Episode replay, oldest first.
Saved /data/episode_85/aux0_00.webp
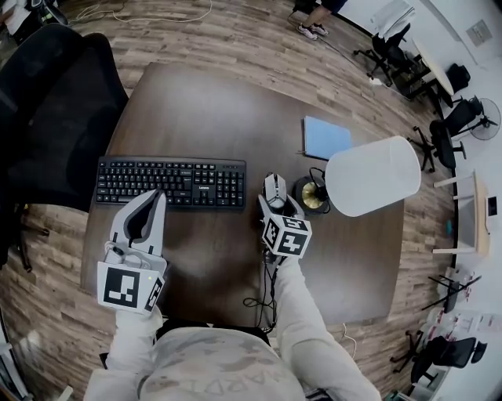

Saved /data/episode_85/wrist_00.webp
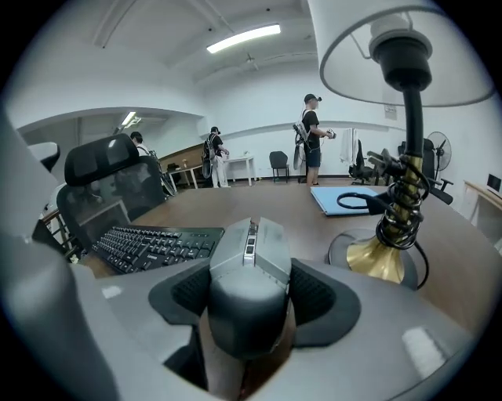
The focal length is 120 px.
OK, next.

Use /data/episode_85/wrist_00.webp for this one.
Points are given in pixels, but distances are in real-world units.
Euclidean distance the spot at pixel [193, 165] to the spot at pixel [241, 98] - 2.9 meters.
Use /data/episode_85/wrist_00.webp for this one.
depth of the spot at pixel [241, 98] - 2.7 meters.
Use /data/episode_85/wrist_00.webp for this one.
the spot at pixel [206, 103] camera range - 3.0 meters.
